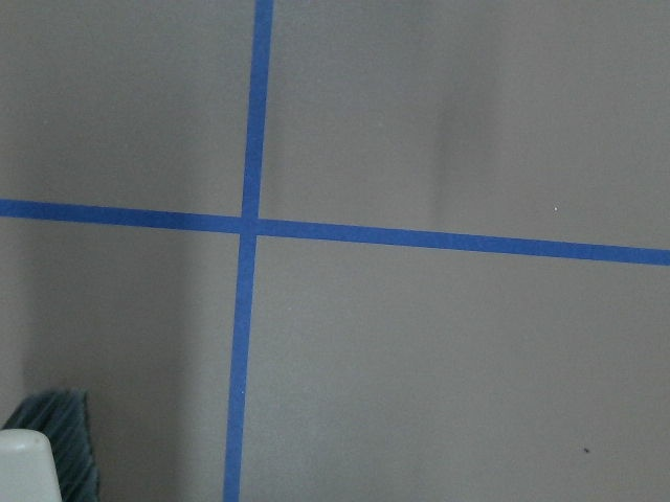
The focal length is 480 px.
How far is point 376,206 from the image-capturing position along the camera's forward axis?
29.4 cm

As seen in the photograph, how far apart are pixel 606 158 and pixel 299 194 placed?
0.192m

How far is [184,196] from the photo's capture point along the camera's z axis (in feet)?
0.932

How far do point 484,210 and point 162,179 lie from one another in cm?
19.4

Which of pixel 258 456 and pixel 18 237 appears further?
pixel 258 456

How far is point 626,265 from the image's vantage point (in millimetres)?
311

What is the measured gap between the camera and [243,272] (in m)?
0.292

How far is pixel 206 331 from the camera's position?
0.295 metres

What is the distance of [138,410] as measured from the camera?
0.297 meters

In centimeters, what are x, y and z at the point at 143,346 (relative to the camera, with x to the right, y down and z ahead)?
(-11.6, 5.9, 29.3)

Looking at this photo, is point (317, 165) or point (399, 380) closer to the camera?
point (317, 165)

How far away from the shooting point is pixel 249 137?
28.3 cm

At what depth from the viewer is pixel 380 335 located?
0.304 meters

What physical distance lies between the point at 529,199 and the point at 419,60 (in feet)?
0.355

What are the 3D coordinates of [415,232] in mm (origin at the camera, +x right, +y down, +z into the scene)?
(48, -10, 297)

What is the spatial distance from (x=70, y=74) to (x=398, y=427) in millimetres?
288

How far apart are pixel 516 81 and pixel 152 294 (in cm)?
25.3

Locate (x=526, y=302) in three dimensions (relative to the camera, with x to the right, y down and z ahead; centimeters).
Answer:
(12.1, 3.4, 30.8)

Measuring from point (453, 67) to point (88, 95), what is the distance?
8.33 inches

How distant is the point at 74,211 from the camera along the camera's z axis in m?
0.281

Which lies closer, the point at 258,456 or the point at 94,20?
the point at 94,20
